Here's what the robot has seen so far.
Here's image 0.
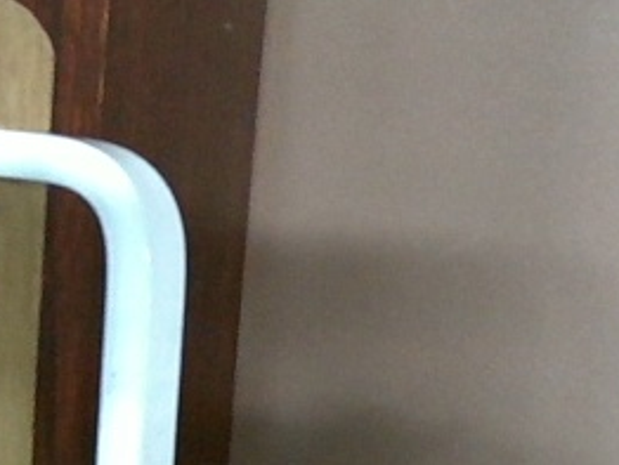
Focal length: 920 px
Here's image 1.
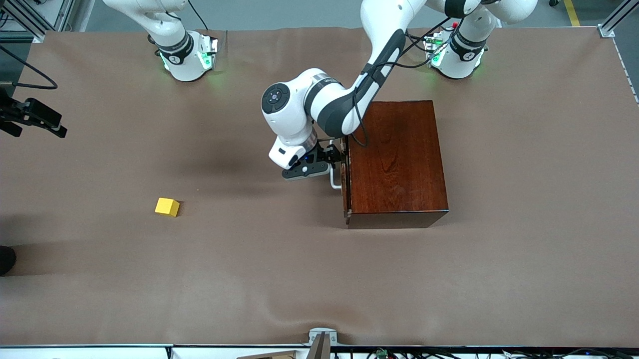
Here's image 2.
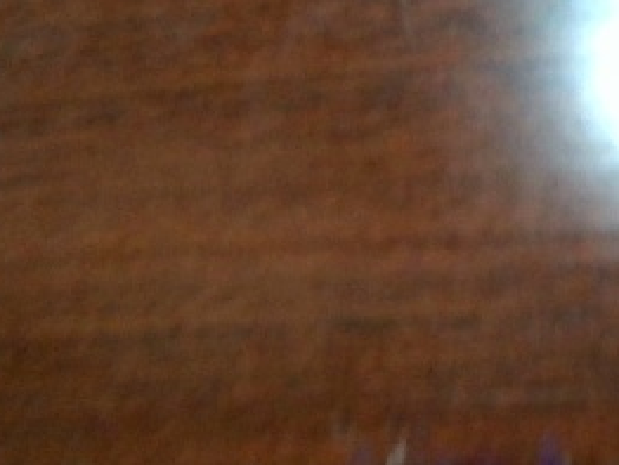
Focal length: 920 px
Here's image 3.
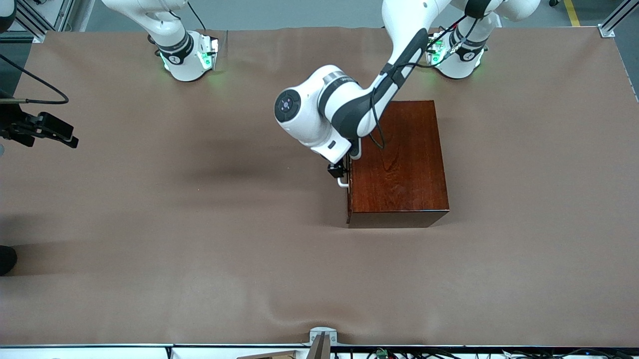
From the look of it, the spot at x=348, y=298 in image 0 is 292 mm from the camera.
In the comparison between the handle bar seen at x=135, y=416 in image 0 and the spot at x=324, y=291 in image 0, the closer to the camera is the handle bar seen at x=135, y=416 in image 0.
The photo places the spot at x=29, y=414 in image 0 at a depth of 181 mm.
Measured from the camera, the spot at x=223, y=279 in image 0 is 287 mm away.
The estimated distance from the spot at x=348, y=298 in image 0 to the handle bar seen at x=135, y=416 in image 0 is 151 mm.
